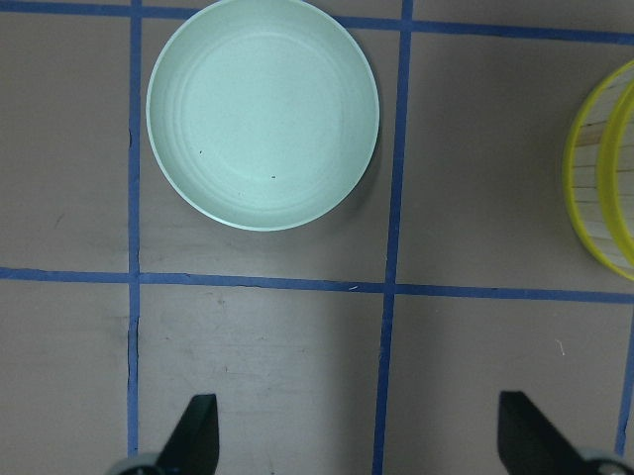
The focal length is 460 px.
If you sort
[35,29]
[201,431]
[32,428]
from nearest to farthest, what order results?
[201,431] → [35,29] → [32,428]

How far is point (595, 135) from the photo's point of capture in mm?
384

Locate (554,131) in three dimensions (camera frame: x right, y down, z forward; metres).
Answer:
(0.215, -0.098, 0.422)

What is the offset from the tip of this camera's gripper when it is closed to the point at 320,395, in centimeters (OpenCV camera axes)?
(-1.3, 9.6, 28.5)

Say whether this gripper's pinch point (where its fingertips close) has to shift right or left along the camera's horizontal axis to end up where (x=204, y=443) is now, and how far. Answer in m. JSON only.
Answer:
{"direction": "left", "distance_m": 0.045}

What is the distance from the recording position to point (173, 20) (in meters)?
0.409

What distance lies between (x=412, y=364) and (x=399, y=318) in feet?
0.158

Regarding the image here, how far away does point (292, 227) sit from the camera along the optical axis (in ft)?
1.326

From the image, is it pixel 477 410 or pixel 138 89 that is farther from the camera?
pixel 477 410

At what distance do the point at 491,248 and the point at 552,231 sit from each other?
59 millimetres

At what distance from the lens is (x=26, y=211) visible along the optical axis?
424 mm

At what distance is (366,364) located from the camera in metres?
0.443

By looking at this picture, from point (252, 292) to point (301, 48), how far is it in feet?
0.746

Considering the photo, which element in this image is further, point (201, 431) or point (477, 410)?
point (477, 410)

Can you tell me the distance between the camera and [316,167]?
420mm

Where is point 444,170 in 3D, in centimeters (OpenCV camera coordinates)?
(11.4, -6.1, 42.5)

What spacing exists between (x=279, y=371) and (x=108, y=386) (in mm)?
166

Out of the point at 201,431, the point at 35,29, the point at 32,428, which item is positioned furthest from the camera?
the point at 32,428

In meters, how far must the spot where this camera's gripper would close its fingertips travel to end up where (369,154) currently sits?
0.275

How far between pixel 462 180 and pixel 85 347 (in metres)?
0.391

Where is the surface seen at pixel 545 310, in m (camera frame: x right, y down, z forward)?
(0.215, 0.071, 0.440)

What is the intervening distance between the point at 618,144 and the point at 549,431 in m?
0.314

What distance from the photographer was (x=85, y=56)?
411 millimetres

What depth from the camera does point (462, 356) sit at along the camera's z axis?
1.456 feet

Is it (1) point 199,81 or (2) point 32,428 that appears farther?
(2) point 32,428

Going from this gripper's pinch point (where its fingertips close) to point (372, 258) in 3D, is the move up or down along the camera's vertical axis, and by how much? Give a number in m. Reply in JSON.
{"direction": "up", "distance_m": 0.038}

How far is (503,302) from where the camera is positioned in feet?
1.439
